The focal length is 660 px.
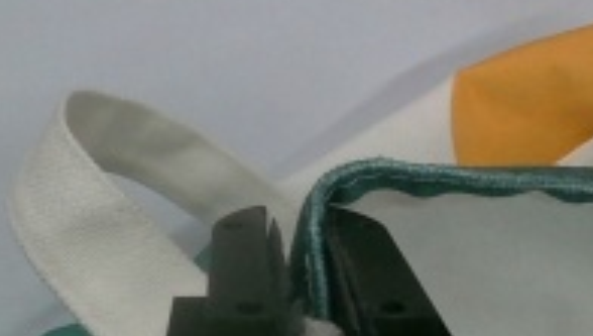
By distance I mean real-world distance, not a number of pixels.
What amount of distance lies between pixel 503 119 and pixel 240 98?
0.101 m

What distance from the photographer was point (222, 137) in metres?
0.260

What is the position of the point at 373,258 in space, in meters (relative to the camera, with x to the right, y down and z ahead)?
(0.011, 0.013, 0.094)

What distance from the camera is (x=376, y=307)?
0.081m

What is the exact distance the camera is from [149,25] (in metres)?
0.278

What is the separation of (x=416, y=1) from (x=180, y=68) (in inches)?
4.50

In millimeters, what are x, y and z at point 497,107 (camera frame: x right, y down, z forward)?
(74, -22, 255)

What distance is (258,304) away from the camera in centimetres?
8.2

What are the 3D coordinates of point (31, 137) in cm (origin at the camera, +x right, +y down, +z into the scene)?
(-10.1, -1.2, 24.4)

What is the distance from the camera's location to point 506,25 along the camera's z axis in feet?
1.033

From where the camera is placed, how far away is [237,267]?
0.091m

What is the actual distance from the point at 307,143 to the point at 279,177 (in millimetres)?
19

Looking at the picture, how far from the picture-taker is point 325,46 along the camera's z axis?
0.950 ft

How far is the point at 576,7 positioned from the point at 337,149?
0.491 ft

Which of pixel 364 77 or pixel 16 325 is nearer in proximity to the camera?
pixel 16 325

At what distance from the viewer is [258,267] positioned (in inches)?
3.57

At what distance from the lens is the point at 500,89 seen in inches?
10.11

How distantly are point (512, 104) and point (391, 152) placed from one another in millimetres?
48
